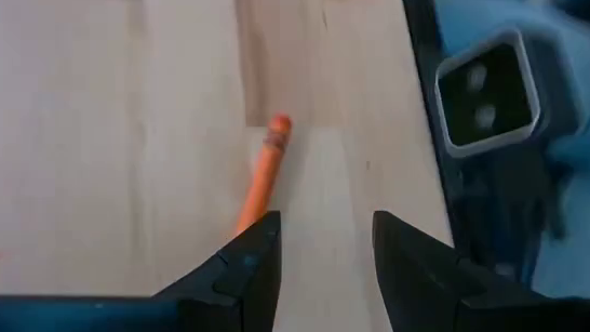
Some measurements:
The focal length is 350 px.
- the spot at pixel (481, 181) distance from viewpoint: 17 cm
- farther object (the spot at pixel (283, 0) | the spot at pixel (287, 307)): the spot at pixel (283, 0)
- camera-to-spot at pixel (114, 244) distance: 12 cm
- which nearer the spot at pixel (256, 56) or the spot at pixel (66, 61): the spot at pixel (66, 61)
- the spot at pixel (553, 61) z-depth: 14 cm
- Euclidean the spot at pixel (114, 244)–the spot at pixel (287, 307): 7 cm
